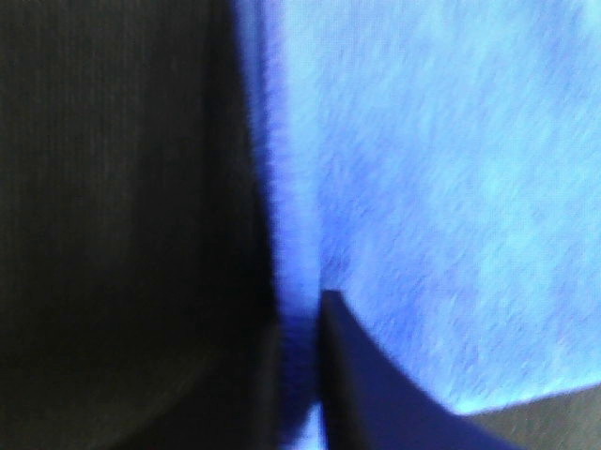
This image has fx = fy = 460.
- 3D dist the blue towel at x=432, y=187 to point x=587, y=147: 6 cm.
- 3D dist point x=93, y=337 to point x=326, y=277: 5 cm.
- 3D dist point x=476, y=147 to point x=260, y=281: 7 cm.
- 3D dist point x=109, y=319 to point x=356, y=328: 5 cm.
